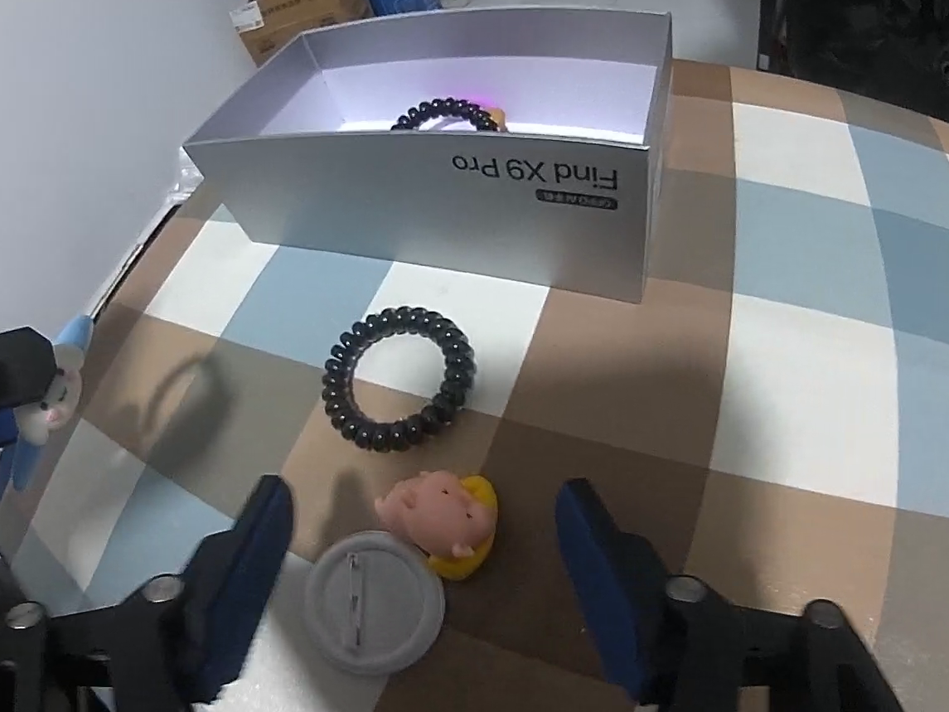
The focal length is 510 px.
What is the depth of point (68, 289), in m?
0.82
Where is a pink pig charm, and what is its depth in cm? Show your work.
Pixel: (429, 511)
Edge pixels: (412, 543), (462, 484)
Span in pixels = sqrt((462 - 412)^2 + (543 - 484)^2) = 77 px
Physical span: about 1.9 cm
Depth = focal length * physical span / span in pixels = 510 * 1.9 / 77 = 12.6 cm
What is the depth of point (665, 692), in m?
0.05
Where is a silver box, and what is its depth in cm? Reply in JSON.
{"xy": [549, 201], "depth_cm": 13.7}
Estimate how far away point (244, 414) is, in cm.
18.0
